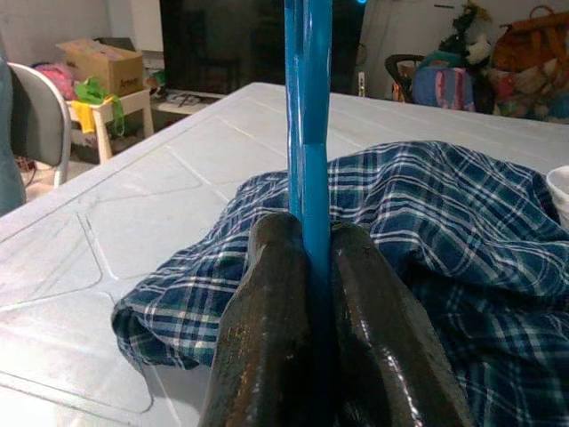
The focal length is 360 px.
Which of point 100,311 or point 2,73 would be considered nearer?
point 100,311

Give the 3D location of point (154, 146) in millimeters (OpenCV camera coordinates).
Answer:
(-167, -83, 452)

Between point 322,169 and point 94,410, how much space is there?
0.158 m

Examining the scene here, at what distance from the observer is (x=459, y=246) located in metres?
0.135

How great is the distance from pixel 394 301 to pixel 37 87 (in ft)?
2.987

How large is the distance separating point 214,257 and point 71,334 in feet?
0.337

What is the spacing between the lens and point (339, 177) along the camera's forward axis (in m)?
0.198

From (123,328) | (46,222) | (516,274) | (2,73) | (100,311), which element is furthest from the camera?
(2,73)

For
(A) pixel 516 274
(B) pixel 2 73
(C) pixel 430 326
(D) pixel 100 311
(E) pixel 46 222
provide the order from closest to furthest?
1. (C) pixel 430 326
2. (A) pixel 516 274
3. (D) pixel 100 311
4. (E) pixel 46 222
5. (B) pixel 2 73

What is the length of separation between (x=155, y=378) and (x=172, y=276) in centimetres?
5.1

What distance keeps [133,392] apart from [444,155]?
0.213m

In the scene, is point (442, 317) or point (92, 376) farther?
point (92, 376)

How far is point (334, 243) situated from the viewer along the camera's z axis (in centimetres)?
8.0

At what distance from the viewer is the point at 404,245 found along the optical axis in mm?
129

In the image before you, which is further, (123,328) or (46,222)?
(46,222)

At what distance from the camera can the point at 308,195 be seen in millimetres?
83

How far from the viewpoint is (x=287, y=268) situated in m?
0.070

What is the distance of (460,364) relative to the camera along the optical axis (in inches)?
5.76

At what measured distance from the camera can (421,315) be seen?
64 mm

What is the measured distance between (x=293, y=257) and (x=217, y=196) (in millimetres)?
290

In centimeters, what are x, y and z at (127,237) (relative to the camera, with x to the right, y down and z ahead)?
(-12.5, 2.0, 28.2)

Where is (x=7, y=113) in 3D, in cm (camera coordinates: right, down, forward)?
(-56.3, -20.0, 72.3)

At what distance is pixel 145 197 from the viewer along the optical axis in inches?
13.35
